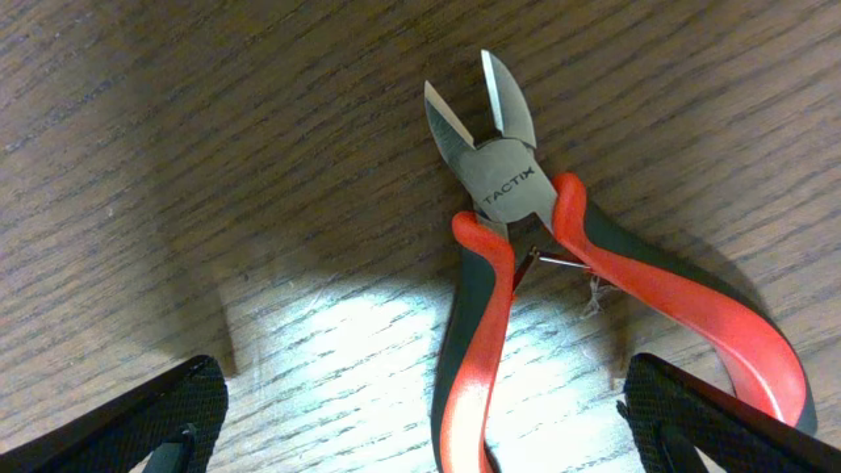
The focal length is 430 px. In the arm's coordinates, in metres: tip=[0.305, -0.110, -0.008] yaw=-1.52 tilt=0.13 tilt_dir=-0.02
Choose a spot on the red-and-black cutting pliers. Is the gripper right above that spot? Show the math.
Red-and-black cutting pliers: pixel (494, 166)
Going straight down, the gripper lands at: (415, 374)
Gap right in the image ≈ 0.014 m
Gap up in the image ≈ 0.050 m
Image right, in the arm's axes = (cos(yaw), sin(yaw)) = (cos(-1.52), sin(-1.52)) = (0.051, -0.999)
Image up, in the arm's axes = (-sin(yaw), cos(yaw)) = (0.999, 0.051)
Move = gap right × image right + gap up × image up = 0.014 × (0.051, -0.999) + 0.050 × (0.999, 0.051) = (0.051, -0.011) m
Target = tip + move = (0.305, -0.110) + (0.051, -0.011) = (0.356, -0.121) m
Length of the move = √(0.051² + (-0.011)²) = 0.052 m
Lined up (within 0.02 m)? 0.052 ≥ 0.02, so no
